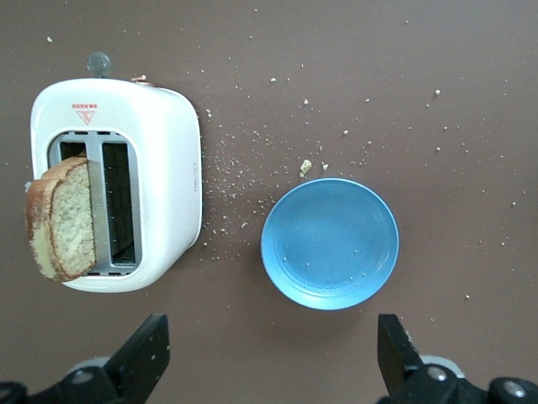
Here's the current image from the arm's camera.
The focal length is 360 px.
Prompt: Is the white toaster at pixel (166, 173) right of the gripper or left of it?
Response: Left

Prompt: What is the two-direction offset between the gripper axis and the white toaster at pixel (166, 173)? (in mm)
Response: 127 mm left, 58 mm up

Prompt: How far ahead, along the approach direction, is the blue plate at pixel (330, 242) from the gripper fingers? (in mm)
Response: 364 mm

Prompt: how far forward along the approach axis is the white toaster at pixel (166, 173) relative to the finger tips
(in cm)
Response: 21.5 cm

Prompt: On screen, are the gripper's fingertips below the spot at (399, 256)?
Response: Yes

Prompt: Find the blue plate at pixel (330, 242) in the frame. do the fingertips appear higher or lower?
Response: Lower

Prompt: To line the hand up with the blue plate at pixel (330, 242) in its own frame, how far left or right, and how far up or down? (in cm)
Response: 5.9 cm right, 5.2 cm down

